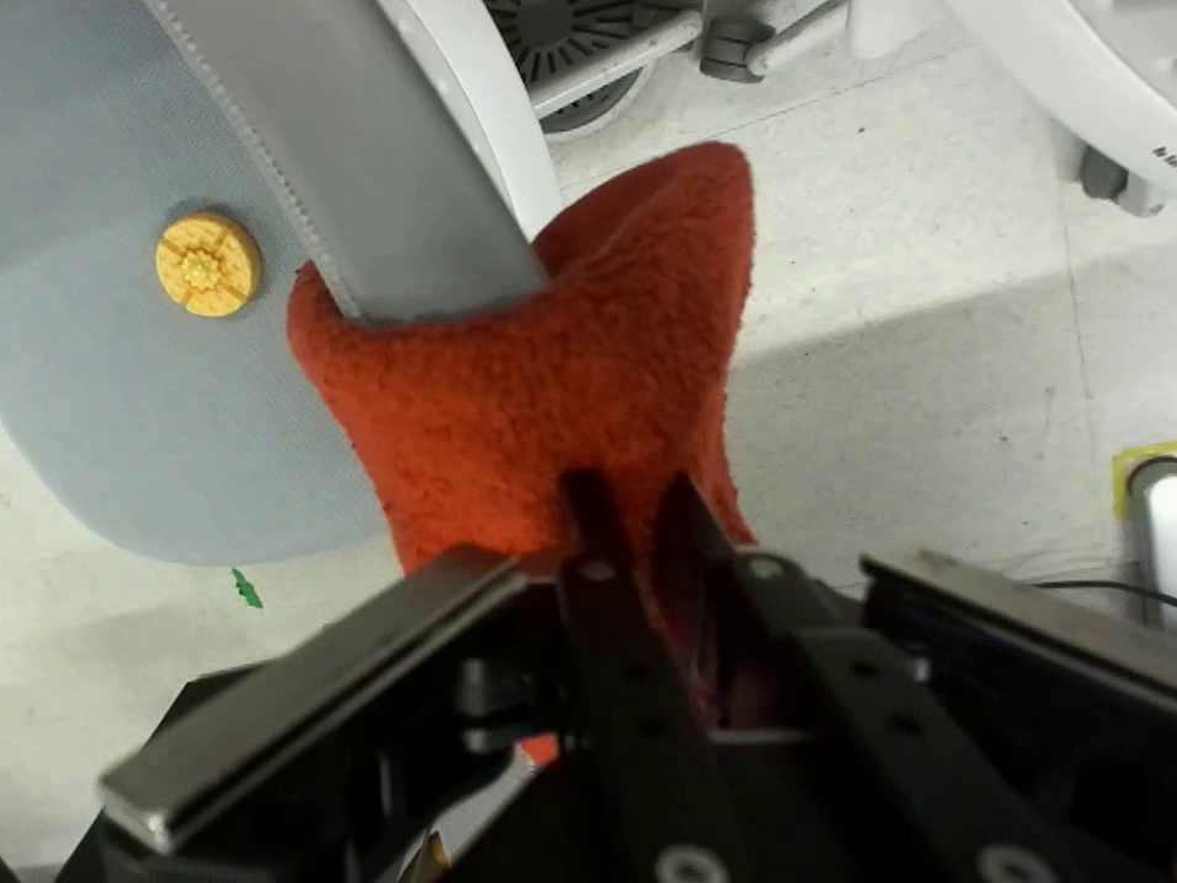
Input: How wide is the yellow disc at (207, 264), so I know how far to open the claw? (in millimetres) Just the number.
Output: 78
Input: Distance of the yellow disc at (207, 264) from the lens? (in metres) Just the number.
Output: 0.636
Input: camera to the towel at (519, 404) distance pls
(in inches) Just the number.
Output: 5.8
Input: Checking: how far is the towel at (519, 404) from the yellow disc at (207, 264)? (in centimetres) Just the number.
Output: 54.1
